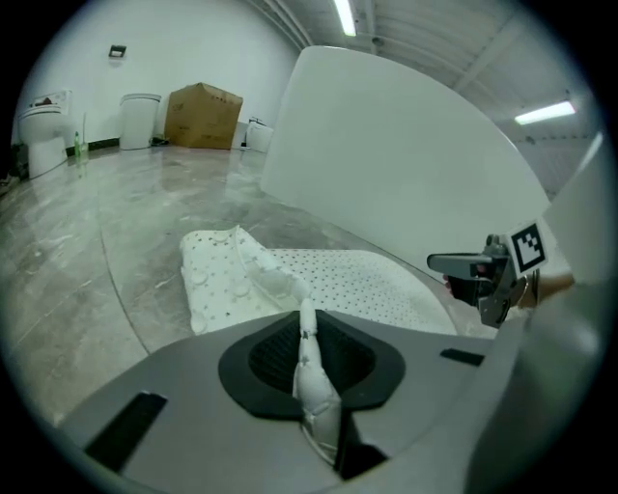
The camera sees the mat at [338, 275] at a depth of 9.2 in.
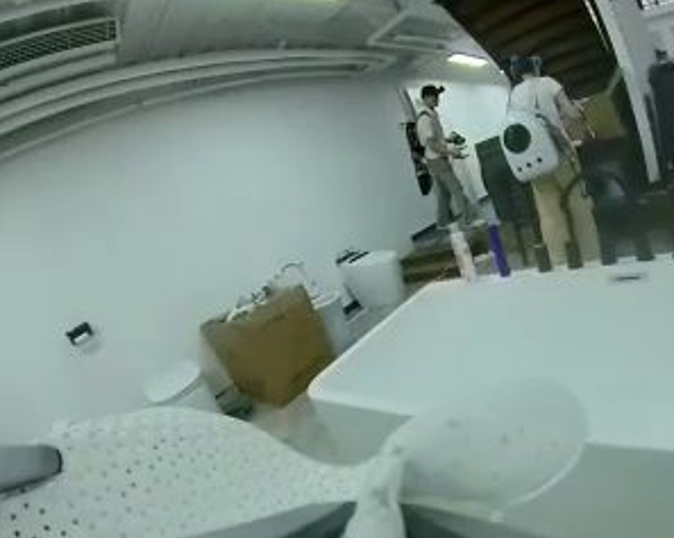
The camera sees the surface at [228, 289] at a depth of 113.3 in.
